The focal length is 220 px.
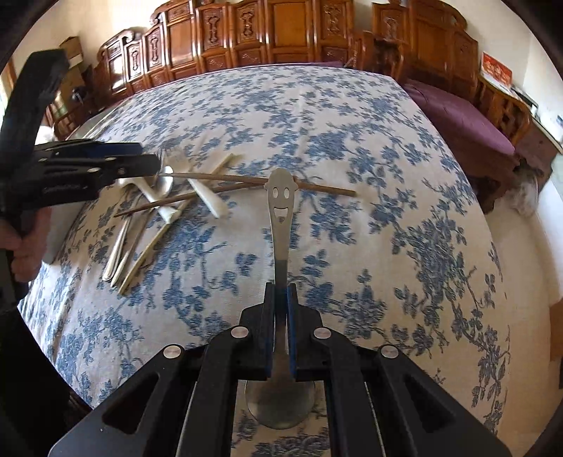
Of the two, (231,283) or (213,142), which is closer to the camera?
(231,283)

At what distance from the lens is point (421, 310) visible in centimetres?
13.1

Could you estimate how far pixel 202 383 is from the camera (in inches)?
2.06

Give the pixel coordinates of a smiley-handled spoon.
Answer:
(279, 218)

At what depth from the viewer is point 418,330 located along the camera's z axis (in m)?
0.12

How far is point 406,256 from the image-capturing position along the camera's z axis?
0.514 ft

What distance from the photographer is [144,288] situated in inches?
6.25

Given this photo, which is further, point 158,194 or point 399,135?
point 399,135

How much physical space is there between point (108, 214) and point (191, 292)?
0.18m

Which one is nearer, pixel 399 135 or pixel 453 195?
pixel 453 195

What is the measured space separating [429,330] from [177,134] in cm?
41.1

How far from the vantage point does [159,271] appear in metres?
0.17

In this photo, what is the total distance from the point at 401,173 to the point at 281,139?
15.2 cm

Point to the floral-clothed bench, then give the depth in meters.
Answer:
[352, 246], 0.167 meters

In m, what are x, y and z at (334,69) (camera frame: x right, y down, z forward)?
(0.157, -0.483, 0.470)

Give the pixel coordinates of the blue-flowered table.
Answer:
(316, 140)

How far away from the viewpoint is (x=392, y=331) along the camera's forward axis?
126 mm

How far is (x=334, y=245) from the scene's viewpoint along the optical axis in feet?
0.55

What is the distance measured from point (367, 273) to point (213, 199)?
14.8cm

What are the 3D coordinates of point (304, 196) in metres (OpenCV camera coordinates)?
(0.023, -0.038, 0.199)
